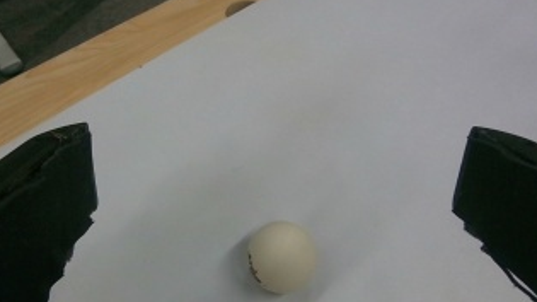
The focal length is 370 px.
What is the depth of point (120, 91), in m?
0.33
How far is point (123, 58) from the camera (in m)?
0.38
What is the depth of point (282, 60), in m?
0.35
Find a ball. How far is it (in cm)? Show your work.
Position in the image: (282, 256)
Endpoints: (275, 223), (289, 291)
Span in the image = √((289 - 275)² + (291 - 223)²) = 69 px
Physical span ≈ 3.7 cm
Depth = focal length · physical span / span in the image = 370 · 3.7 / 69 = 19.8 cm
